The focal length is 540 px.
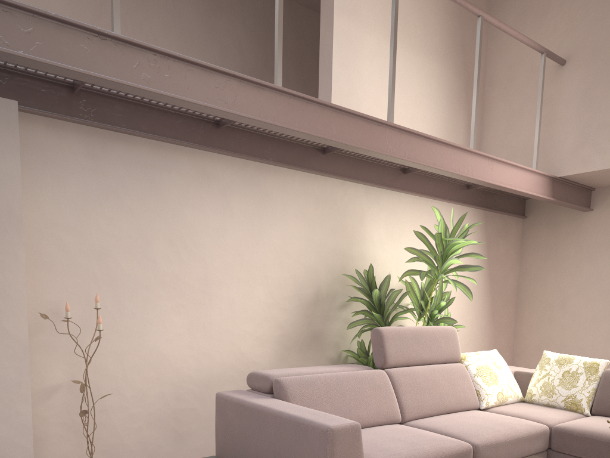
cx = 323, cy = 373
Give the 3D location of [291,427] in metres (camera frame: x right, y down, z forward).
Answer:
(-0.14, 0.24, 2.41)

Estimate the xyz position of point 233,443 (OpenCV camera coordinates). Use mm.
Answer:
(-473, 367, 2833)

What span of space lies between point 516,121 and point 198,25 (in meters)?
3.15

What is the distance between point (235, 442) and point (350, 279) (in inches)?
79.1

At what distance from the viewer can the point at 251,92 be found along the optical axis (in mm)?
2827

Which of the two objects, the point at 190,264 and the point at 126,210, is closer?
the point at 126,210

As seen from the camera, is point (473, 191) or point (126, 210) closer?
point (126, 210)

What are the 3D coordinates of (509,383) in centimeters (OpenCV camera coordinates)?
(134, 7, 390)

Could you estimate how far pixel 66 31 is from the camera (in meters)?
2.26

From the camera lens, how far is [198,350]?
3580 millimetres

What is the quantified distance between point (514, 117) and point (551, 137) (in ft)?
1.49

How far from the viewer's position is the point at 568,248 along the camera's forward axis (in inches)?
213

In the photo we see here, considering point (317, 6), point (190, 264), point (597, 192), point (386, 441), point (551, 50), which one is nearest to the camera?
point (386, 441)

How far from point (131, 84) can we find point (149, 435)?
1.99m

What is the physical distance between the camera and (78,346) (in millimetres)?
3111

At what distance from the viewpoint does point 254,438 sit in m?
2.66

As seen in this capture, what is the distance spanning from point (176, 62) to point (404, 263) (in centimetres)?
261

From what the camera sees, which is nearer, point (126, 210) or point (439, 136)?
point (126, 210)

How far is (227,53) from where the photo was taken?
17.6 feet

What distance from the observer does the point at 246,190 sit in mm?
3661

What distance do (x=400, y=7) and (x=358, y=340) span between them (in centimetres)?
277

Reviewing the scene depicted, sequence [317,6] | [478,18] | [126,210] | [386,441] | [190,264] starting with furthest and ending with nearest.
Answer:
[317,6], [478,18], [190,264], [126,210], [386,441]

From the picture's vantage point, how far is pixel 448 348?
12.3 ft
